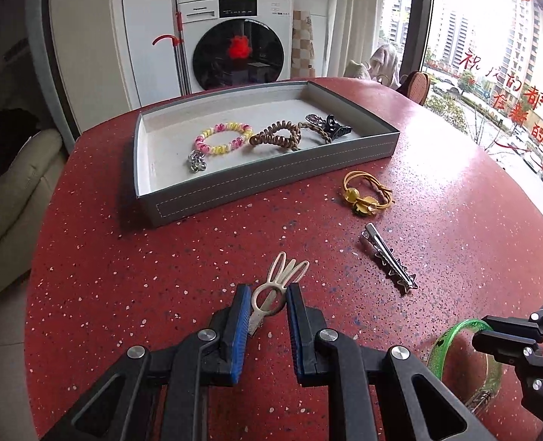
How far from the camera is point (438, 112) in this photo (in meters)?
3.458

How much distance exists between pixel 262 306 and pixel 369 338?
0.238ft

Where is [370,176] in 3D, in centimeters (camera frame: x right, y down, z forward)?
(10.0, -4.5, 22.0)

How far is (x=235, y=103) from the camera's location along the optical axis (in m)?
0.338

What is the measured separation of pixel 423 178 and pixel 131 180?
1.138ft

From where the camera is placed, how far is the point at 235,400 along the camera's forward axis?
0.336ft

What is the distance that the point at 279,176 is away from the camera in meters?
0.207

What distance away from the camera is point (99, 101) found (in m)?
0.658

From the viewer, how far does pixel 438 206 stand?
8.25 inches

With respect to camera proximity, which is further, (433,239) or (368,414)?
(433,239)

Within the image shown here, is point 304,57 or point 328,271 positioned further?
point 304,57

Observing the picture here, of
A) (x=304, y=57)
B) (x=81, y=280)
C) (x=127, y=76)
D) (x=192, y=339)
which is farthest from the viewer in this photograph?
(x=304, y=57)

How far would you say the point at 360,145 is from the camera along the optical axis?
0.223m

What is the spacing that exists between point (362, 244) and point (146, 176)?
0.217m

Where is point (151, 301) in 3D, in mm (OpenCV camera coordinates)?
(-84, 56, 141)

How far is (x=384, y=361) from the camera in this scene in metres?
0.065

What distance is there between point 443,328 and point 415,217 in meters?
0.111

